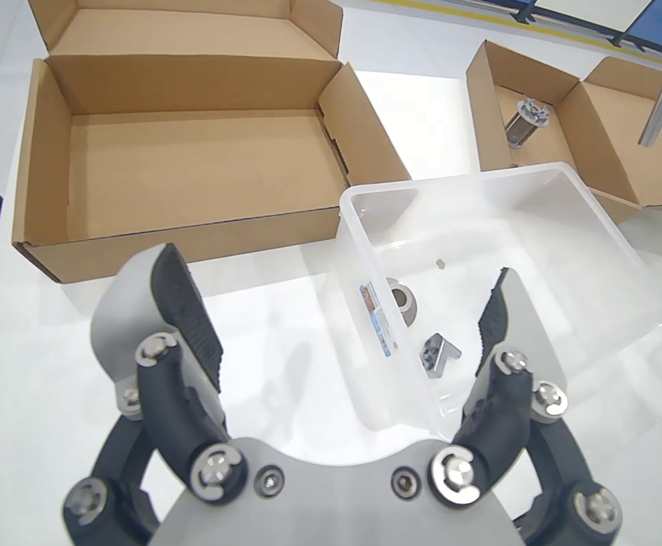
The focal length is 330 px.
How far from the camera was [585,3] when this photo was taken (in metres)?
2.107

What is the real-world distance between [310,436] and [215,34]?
1.585 feet

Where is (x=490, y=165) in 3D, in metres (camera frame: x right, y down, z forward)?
(0.222, -0.150, 0.449)

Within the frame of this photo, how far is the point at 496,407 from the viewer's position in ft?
0.246

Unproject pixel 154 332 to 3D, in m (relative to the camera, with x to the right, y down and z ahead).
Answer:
(-0.046, 0.016, 0.084)

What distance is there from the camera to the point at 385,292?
0.234 meters

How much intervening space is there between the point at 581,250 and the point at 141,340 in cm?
44.8

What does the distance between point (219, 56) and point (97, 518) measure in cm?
39.4

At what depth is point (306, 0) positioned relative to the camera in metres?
0.423

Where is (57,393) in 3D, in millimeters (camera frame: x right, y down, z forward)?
(-208, 93, 236)

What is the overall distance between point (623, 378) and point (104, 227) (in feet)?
1.899

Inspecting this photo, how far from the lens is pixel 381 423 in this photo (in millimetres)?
287

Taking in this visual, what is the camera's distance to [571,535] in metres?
0.062

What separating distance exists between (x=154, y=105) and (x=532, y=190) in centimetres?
45.6

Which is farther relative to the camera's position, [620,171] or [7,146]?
[7,146]

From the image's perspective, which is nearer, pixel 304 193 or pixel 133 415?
pixel 133 415

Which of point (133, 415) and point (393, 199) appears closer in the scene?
point (133, 415)

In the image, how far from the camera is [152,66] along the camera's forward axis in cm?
31.3

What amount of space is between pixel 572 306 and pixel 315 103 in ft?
1.343

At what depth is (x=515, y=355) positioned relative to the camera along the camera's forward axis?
8.4 centimetres

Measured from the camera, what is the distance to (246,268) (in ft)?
1.029

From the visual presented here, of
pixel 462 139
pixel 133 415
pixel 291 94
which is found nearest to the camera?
pixel 133 415

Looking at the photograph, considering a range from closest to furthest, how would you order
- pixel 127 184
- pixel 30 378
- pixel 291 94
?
pixel 30 378 < pixel 127 184 < pixel 291 94
